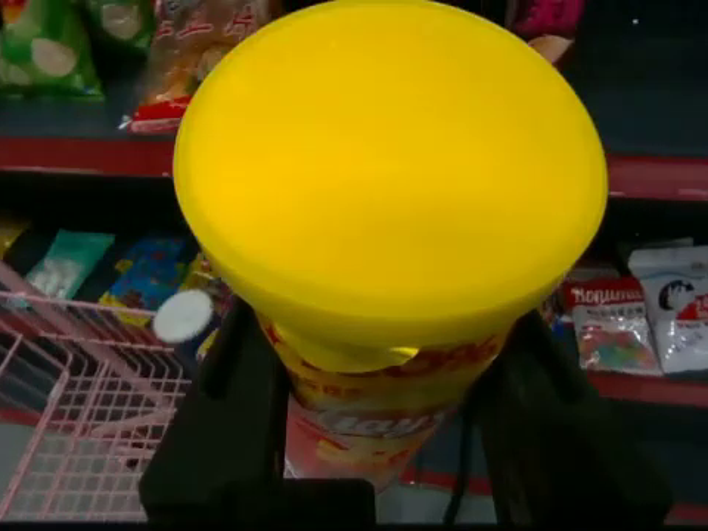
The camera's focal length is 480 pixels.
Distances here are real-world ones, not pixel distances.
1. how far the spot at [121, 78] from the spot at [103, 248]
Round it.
About 17 inches
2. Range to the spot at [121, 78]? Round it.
About 28 inches
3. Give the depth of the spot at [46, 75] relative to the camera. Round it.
About 26 inches
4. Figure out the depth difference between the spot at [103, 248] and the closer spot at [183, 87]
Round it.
About 18 inches
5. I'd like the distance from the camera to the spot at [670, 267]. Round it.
About 34 inches
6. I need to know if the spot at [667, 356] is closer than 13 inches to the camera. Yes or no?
No
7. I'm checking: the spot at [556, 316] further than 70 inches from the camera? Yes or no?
No
